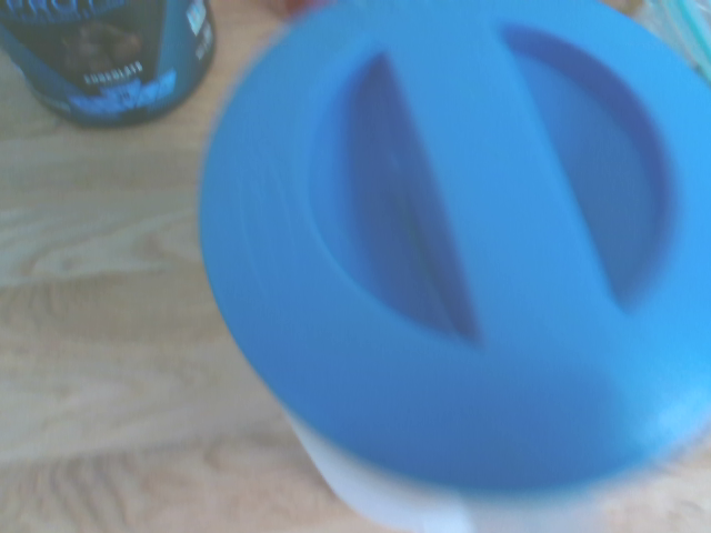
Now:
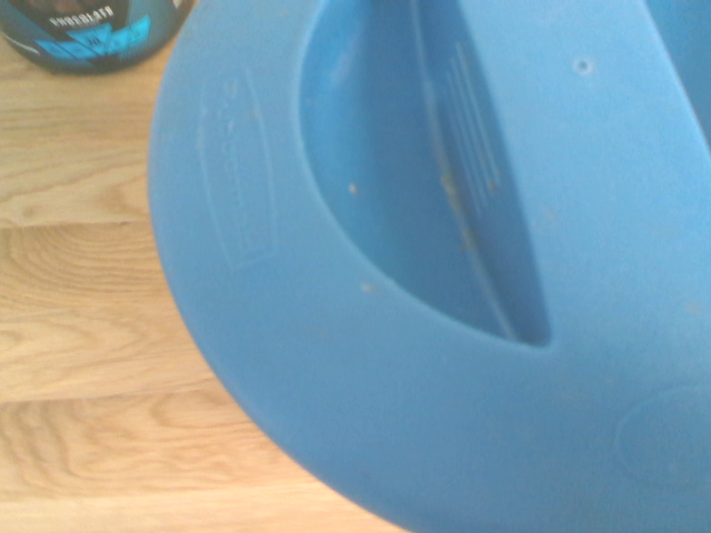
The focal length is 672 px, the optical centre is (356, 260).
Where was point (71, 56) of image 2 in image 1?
[102, 110]
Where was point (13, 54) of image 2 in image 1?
[40, 111]
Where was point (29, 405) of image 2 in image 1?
[82, 461]
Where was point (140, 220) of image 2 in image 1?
[177, 266]
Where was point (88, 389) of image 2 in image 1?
[139, 439]
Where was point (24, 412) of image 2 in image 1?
[78, 468]
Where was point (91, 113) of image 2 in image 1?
[122, 165]
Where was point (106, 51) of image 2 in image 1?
[135, 105]
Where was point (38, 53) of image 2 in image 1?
[69, 110]
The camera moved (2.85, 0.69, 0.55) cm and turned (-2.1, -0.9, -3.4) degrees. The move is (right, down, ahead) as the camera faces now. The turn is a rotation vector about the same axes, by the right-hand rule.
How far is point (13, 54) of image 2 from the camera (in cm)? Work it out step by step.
Match in image 1: (40, 111)
Lens distortion: small
Without the rotation = (40, 111) rotated by (2.1, 0.9, 3.4) degrees = (60, 68)
Shift in x = 60 − 13 = 47 px
Pixels from centre = 60 − 356 = -296 px
Depth = (focal length × move right − pixels from centre × move ahead) / shift = (672 × 2.85 − (-296) × 0.55) / 47 = (1915.2 − (-162.8)) / 47 = 2078 / 47 = 44.2 cm
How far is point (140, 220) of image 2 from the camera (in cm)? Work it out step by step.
Match in image 1: (177, 266)
Lens distortion: small
Without the rotation = (177, 266) rotated by (2.1, 0.9, 3.4) degrees = (189, 231)
Shift in x = 189 − 140 = 49 px
Pixels from centre = 189 − 356 = -167 px
Depth = (focal length × move right − pixels from centre × move ahead) / shift = (672 × 2.85 − (-167) × 0.55) / 49 = (1915.2 − (-91.85)) / 49 = 2007.05 / 49 = 41.0 cm
